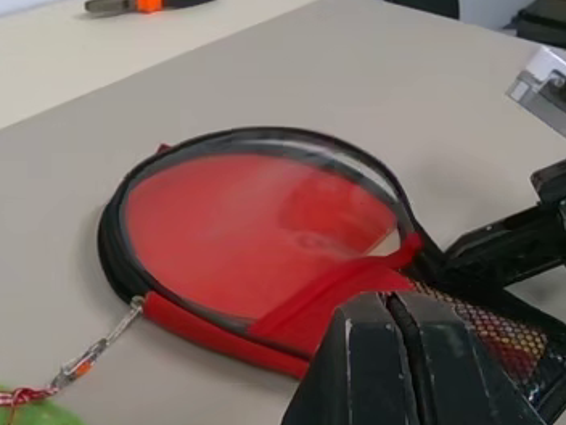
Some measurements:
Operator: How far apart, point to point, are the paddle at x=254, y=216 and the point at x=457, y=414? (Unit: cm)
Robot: 33.1 cm
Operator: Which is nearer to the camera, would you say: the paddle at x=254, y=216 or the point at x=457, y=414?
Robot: the point at x=457, y=414
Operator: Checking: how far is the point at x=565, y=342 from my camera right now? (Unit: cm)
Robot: 29.2 cm
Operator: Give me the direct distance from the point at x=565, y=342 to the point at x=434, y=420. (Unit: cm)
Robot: 26.2 cm
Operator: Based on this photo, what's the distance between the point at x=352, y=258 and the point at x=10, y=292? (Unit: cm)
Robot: 18.3 cm
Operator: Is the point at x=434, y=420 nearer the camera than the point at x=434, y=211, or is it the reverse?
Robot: the point at x=434, y=420
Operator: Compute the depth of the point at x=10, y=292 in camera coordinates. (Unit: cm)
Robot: 34.3 cm
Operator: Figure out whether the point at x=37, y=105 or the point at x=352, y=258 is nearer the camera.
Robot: the point at x=352, y=258
